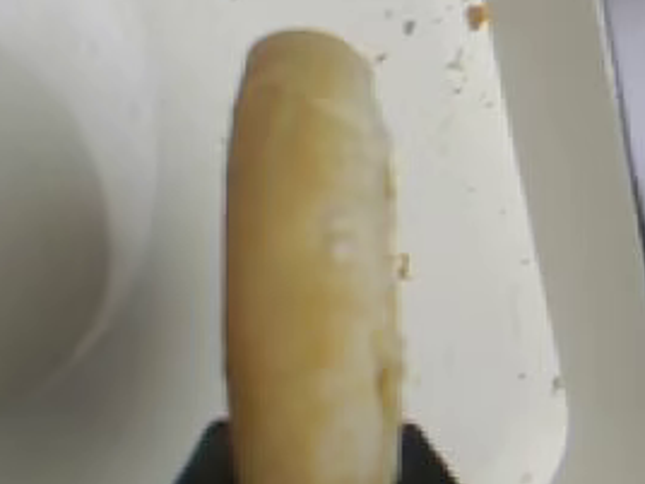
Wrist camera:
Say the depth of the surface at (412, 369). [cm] 25.3 cm
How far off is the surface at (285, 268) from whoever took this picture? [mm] 95 mm
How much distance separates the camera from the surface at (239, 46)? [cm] 21.4 cm
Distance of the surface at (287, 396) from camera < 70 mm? no
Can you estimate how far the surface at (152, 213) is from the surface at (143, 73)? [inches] 1.0 in
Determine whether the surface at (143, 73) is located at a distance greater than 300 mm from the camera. no
